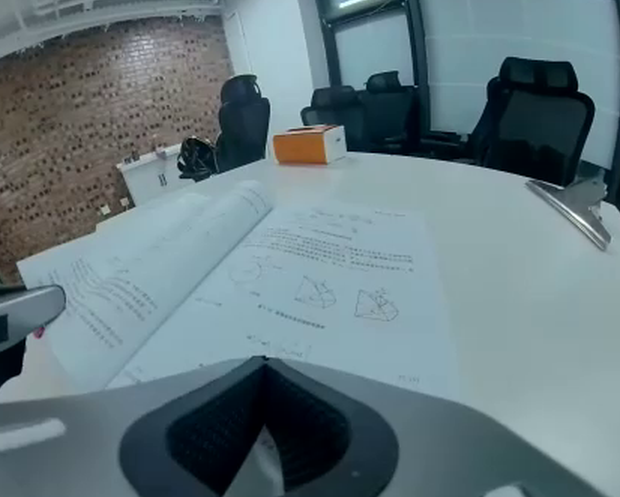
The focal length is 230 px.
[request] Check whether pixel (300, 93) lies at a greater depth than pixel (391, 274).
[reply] yes
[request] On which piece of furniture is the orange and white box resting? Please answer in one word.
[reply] Table
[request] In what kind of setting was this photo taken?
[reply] An office meeting room
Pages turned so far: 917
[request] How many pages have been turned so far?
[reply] A total of 917 pages have been turned so far.
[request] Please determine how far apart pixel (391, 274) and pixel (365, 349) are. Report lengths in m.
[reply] 0.066 m
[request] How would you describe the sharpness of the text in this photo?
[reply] The text is blurry and mostly illegible.
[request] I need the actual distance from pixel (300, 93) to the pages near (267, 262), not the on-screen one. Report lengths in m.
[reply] 2.415 m
